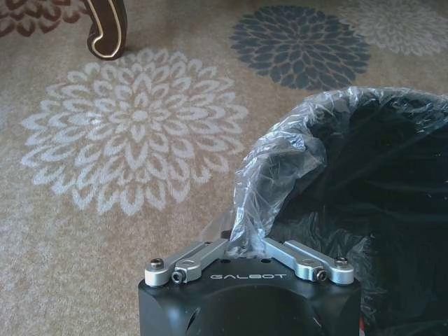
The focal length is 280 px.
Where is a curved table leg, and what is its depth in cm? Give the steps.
Pixel: (106, 40)
Edge pixels: (90, 30), (126, 30)
Size in the image = 126 - 90 = 36 px
Physical size ~ 8.2 cm
Depth = focal length * physical size / size in the image = 280 * 8.2 / 36 = 63.8 cm
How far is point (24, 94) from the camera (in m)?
0.590
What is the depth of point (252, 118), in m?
0.592
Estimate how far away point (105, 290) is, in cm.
40.2
